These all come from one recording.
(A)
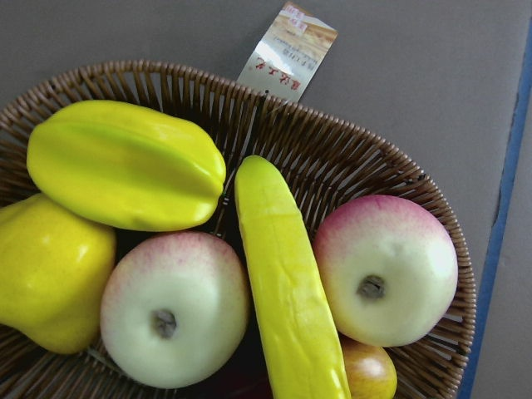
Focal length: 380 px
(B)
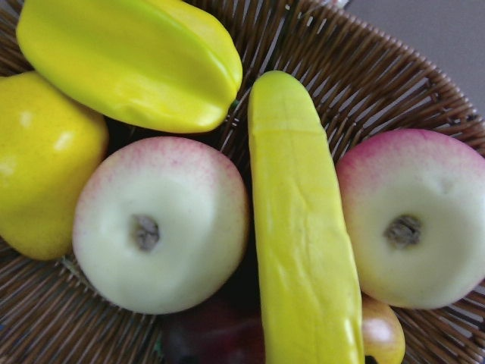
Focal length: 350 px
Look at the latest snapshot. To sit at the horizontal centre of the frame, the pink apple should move right.
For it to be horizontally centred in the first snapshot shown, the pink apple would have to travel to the left.
